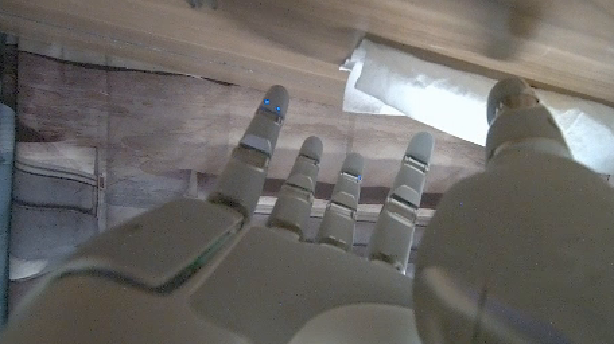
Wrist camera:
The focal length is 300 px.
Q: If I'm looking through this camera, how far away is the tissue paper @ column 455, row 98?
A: 12.5 centimetres
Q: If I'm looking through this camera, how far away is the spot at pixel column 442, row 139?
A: 61.3 centimetres
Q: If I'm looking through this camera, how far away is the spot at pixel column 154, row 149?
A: 63.2 centimetres
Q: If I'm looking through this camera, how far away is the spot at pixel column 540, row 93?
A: 14.0 centimetres
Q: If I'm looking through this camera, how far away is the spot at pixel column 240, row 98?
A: 60.9 centimetres
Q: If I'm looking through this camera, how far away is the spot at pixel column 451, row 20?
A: 9.6 centimetres
